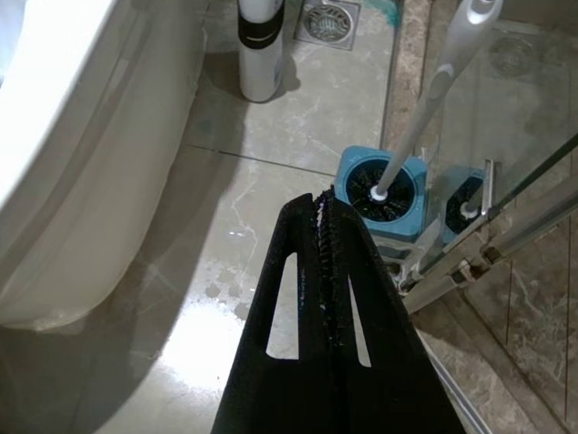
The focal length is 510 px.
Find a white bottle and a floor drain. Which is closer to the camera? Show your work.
White bottle: pixel (260, 50), depth ≈ 68.7 cm
Floor drain: pixel (329, 16), depth ≈ 86.6 cm
Comparison: 68.7 < 86.6
Closer: white bottle
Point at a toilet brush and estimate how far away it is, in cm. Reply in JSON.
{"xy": [381, 178], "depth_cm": 54.9}
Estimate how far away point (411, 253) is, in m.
0.579
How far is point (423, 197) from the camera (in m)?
0.556
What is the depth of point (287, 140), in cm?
78.2
